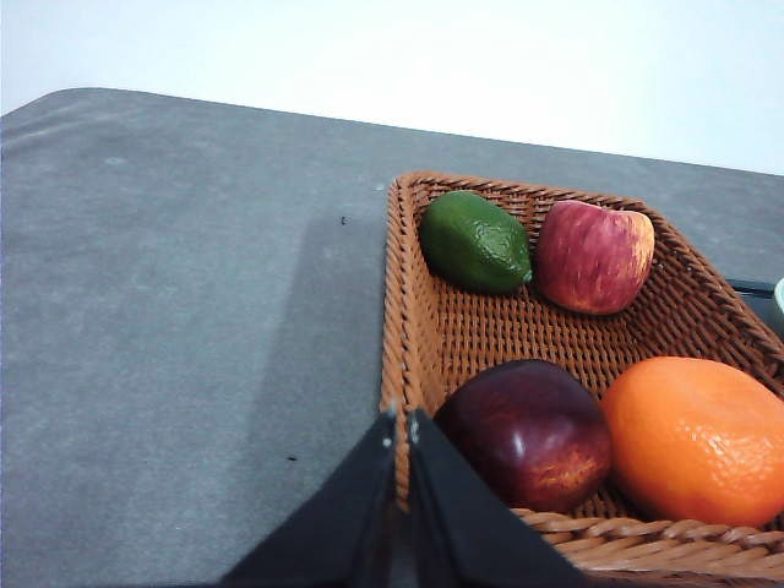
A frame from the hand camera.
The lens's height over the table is 0.208 m.
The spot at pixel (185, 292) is 0.000 m above the table.
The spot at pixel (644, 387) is 0.064 m above the table.
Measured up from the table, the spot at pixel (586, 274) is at 0.051 m.
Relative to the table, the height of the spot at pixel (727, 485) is 0.058 m.
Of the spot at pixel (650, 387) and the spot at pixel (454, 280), the spot at pixel (454, 280) is lower.
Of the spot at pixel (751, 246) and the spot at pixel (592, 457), the spot at pixel (592, 457) is higher.
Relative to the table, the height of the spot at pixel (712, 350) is 0.042 m.
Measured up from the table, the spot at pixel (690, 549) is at 0.065 m.
